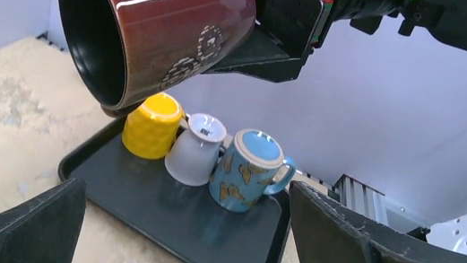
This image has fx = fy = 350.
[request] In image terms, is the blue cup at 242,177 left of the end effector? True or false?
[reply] false
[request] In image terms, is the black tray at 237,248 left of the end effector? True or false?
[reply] false
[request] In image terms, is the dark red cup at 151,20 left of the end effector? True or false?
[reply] true
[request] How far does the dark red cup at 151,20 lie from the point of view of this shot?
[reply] around 0.135 meters
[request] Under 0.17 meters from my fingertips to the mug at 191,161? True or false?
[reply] false
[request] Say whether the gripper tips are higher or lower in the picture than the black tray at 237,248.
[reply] higher
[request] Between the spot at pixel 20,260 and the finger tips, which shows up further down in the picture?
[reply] the spot at pixel 20,260
